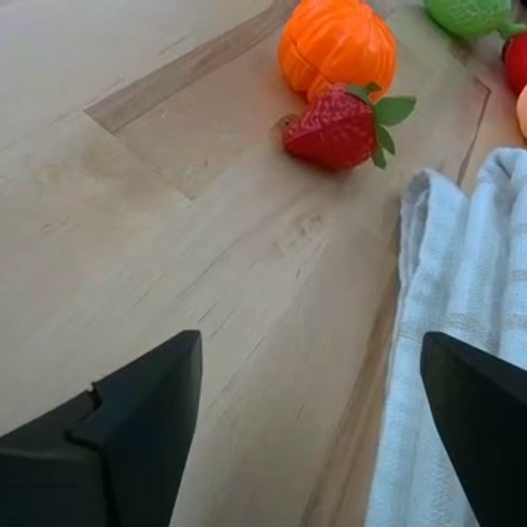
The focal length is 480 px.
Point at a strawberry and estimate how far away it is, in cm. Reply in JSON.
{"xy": [335, 136], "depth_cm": 17.5}
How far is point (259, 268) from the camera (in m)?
0.150
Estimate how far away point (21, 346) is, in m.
0.106
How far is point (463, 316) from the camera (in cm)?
14.2
